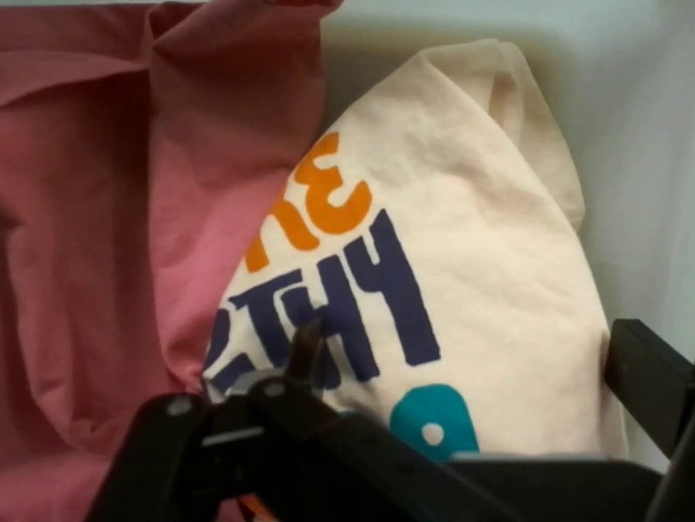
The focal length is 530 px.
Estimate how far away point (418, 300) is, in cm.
15.8
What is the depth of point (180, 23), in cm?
19.2
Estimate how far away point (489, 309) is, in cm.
15.6
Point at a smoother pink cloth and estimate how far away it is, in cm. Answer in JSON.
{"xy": [109, 124], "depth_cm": 20.7}
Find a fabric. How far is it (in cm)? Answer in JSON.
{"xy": [415, 245], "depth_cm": 16.3}
